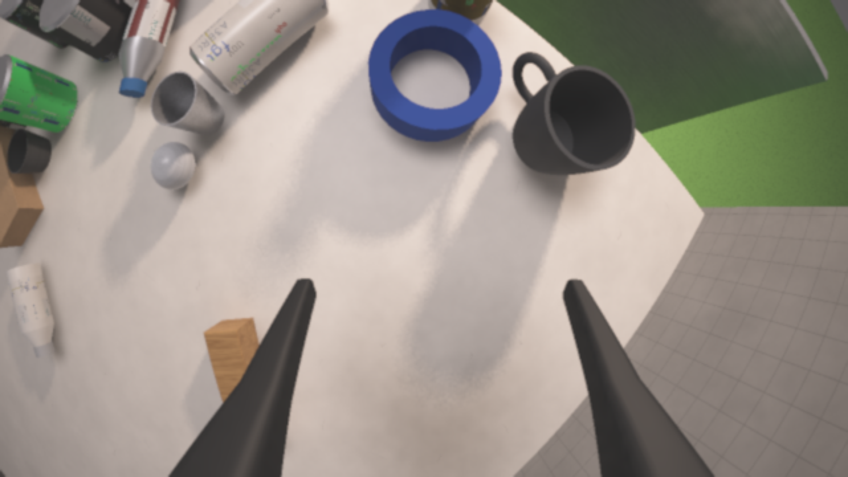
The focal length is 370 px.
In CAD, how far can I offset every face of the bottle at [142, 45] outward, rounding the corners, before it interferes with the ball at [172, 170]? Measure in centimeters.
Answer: 7
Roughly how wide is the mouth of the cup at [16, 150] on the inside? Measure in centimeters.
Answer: 5
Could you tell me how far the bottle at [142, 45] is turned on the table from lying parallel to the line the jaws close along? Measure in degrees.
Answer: 86
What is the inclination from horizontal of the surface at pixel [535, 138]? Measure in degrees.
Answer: 89
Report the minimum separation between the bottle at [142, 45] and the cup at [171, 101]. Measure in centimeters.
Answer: 6
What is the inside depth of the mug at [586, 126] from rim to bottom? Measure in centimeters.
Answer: 9
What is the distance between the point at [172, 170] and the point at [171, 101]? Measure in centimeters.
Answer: 6
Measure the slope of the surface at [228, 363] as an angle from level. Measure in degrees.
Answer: 0
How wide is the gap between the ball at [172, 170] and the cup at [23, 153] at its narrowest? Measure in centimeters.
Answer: 20
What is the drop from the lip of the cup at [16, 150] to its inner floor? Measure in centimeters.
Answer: 4
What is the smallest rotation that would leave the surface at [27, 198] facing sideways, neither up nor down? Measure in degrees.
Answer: 0
